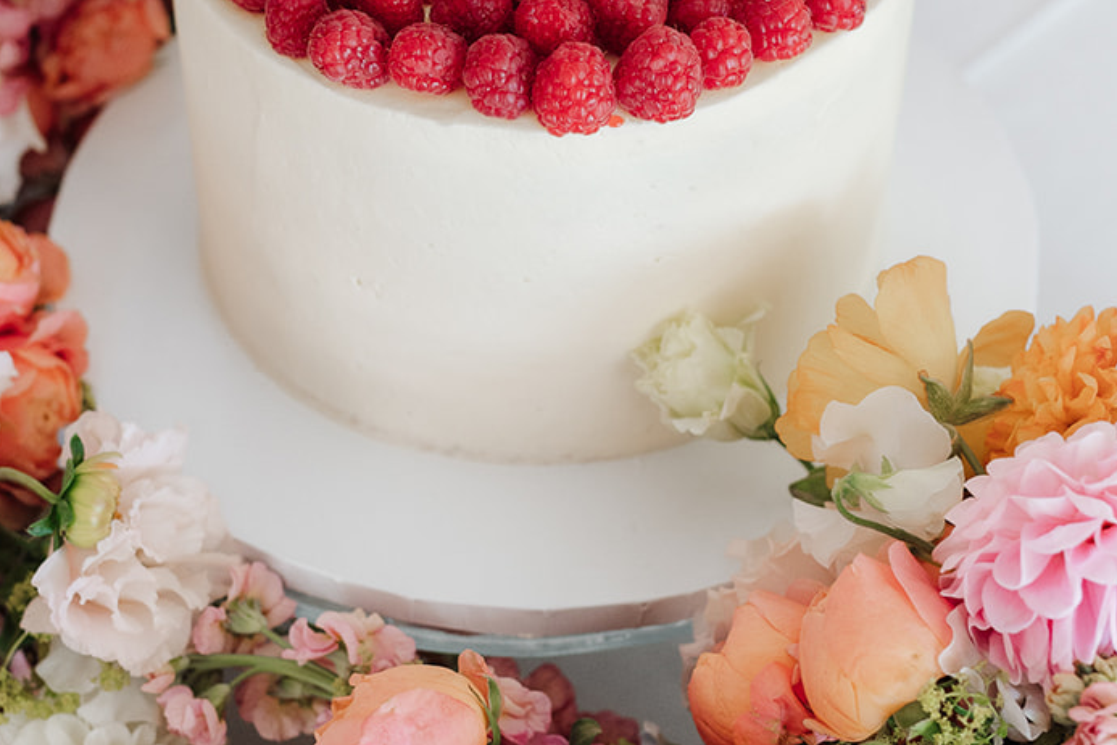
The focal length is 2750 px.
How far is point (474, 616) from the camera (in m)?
0.76
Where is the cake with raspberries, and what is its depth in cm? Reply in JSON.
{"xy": [534, 28], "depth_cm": 72.0}
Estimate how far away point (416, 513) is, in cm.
78.3
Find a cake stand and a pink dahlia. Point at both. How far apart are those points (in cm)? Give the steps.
Cake stand: pixel (456, 505), depth ~ 78.7 cm
Pink dahlia: pixel (1108, 557), depth ~ 59.4 cm
Offset across the image ~ 14.7 cm
Depth offset = 78.7 - 59.4 = 19.3 cm
Total distance = sqrt(offset across the image**2 + depth offset**2) = sqrt(14.7**2 + 19.3**2) = 24.3 cm
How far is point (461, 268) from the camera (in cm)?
75.3
